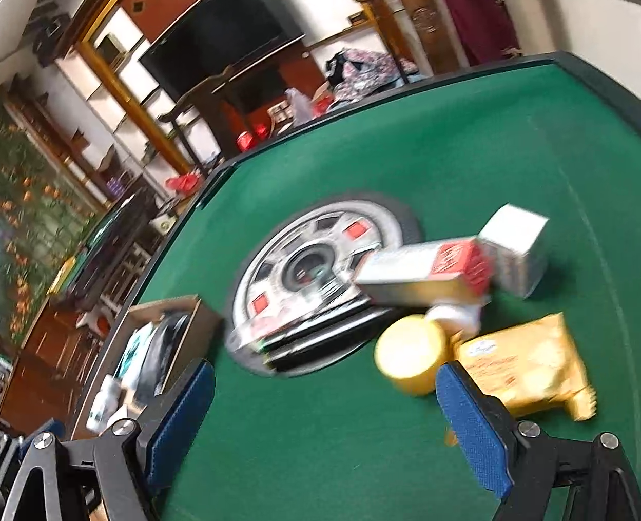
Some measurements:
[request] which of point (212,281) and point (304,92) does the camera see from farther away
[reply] point (304,92)
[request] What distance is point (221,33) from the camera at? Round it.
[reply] 1.7 m
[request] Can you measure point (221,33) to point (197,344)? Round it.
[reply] 2.3 m
